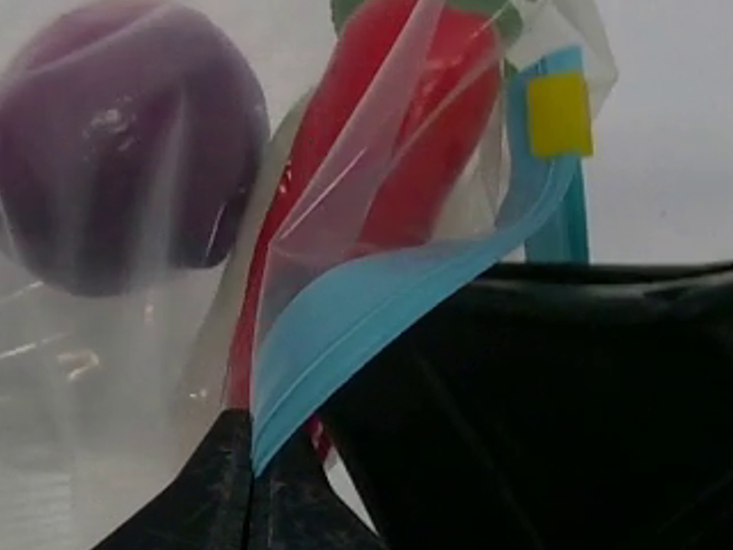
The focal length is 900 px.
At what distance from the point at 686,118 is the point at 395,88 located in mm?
309

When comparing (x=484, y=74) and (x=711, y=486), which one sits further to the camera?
(x=484, y=74)

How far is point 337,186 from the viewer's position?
0.522ft

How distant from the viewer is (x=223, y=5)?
310 millimetres

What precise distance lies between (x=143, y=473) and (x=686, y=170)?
28.8 centimetres

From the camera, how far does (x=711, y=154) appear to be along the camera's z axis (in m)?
0.446

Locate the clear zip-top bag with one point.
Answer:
(62, 264)

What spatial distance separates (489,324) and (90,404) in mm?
189

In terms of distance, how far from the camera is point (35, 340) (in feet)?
0.923

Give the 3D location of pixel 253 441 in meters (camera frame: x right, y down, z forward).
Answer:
(-0.016, 0.023, 0.124)

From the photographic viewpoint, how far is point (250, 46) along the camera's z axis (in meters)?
0.316

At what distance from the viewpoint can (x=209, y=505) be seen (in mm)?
99

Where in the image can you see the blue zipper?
[363, 312]

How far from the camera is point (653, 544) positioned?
0.126 m

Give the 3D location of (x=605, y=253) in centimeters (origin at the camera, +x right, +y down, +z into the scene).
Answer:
(10.7, -0.9, 41.4)

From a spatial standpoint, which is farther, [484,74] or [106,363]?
[106,363]

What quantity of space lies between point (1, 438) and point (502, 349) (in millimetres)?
197

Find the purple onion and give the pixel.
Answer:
(120, 143)

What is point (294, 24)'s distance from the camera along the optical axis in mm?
325
